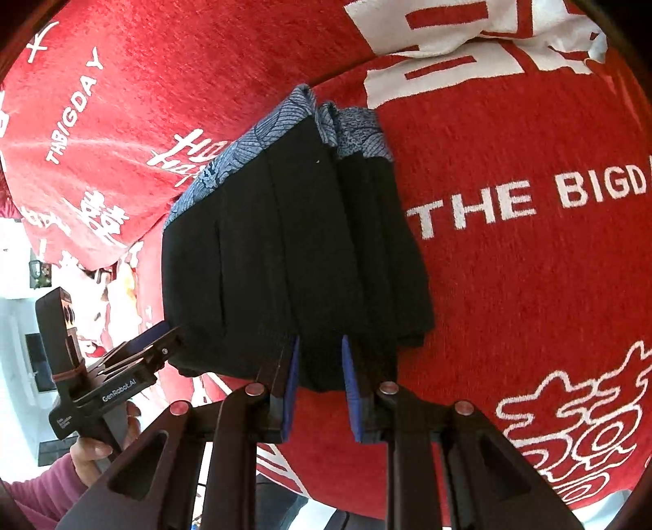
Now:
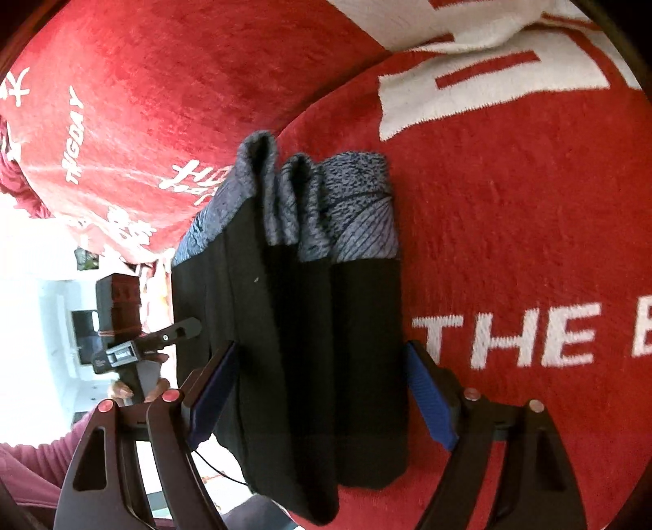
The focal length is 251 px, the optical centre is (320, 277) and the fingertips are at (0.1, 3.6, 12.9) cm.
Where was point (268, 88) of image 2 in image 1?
[289, 69]
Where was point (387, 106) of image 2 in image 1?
[370, 90]
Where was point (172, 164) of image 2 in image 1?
[174, 134]
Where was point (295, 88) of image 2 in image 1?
[308, 72]
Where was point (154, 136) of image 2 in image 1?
[171, 101]
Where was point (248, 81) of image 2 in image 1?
[277, 61]
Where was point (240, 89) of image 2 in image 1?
[268, 66]
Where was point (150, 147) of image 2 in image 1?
[161, 114]
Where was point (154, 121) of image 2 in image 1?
[179, 85]
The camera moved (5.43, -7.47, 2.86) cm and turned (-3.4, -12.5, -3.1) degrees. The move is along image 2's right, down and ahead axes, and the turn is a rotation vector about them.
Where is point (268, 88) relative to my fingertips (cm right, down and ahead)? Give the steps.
Same point in image 1: (289, 69)
Lens distortion: noticeable, but triangulation still works here
Without the rotation = (289, 69) rotated by (3.4, 12.5, 3.1) degrees = (356, 42)
Shift in x = 356 − 268 = 88 px
Pixels from centre = 356 − 320 = 36 px
Depth = (focal length × move right − pixels from centre × move ahead) / shift = (251 × 5.43 − 36 × 2.86) / 88 = (1362.93 − 102.96) / 88 = 1259.97 / 88 = 14.3 cm
Right of the camera ≈ -3.9 cm
Down from the camera ≈ -13.9 cm
From the fingertips = (right, down, depth) − fingertips = (-3.9, -13.9, 14.3) − (0.1, 3.6, 12.9) = (-4.0, -17.5, 1.4) cm
Between the fingers? no
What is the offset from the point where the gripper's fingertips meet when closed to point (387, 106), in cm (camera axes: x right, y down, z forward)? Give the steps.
Same point in image 1: (370, 90)
Lens distortion: too large to triangulate
Depth by eye ≈ 13.2 cm
Right of the camera ≈ 4.4 cm
Down from the camera ≈ -11.2 cm
From the fingertips = (right, down, depth) − fingertips = (4.4, -11.2, 13.2) − (0.1, 3.6, 12.9) = (4.3, -14.8, 0.3) cm
Between the fingers? no
